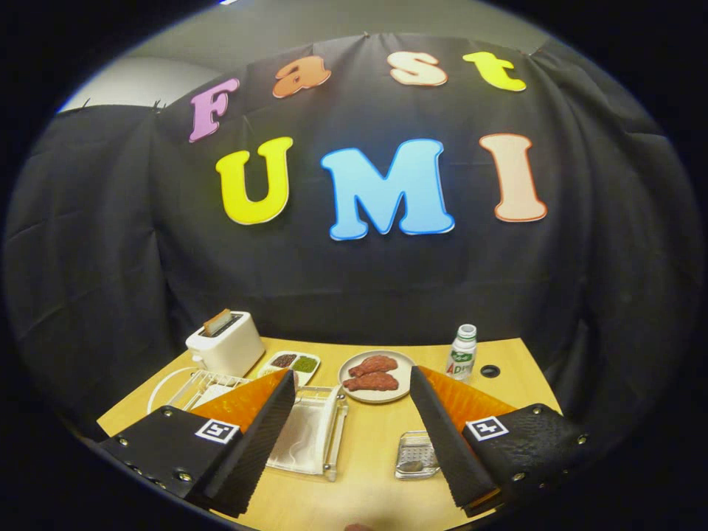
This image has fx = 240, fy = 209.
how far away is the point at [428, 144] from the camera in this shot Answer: 57.7 cm
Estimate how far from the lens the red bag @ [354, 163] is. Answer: I can't tell, because I don't see any red bag.
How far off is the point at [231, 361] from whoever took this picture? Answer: 55.6 cm
